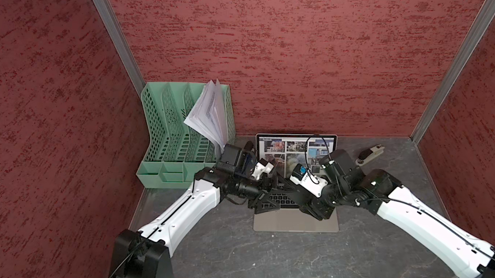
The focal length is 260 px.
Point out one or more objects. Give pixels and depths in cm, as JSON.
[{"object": "white paper stack", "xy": [209, 115], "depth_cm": 89.3}, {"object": "beige black stapler", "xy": [365, 155], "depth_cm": 111.0}]
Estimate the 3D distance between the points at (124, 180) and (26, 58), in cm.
47.4
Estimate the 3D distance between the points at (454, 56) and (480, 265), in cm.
83.4
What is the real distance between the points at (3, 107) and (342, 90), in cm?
99.5
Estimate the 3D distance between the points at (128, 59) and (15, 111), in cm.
46.7
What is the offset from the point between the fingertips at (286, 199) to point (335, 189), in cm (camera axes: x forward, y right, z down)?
-14.8, 11.1, -4.3
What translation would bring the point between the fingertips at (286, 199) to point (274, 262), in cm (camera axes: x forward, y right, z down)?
10.4, -3.5, 22.3
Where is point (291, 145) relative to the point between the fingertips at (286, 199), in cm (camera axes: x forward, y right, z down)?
22.4, 2.7, -17.2
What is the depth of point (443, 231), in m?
0.45
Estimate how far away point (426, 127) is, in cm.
119.0
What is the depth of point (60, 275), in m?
0.68
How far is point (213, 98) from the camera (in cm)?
94.5
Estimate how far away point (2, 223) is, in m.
0.53
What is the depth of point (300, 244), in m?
0.91
